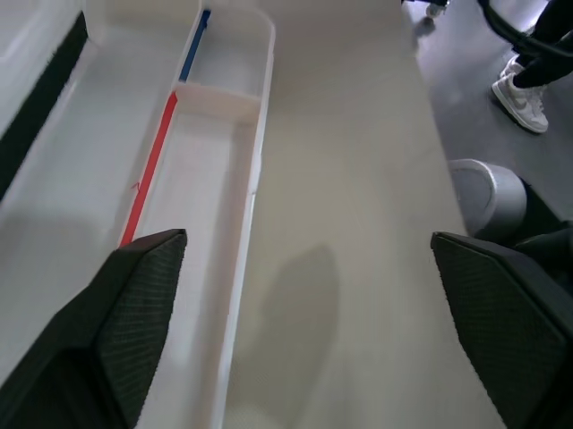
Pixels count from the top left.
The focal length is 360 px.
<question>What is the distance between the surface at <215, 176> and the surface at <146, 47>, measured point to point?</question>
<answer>~82 mm</answer>
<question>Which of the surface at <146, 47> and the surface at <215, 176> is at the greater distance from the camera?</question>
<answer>The surface at <146, 47></answer>
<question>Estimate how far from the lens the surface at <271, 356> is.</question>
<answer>~124 mm</answer>
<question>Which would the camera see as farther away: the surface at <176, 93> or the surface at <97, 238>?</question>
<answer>The surface at <176, 93></answer>
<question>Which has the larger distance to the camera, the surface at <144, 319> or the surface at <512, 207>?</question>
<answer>The surface at <512, 207></answer>
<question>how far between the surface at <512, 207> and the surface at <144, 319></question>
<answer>~356 mm</answer>
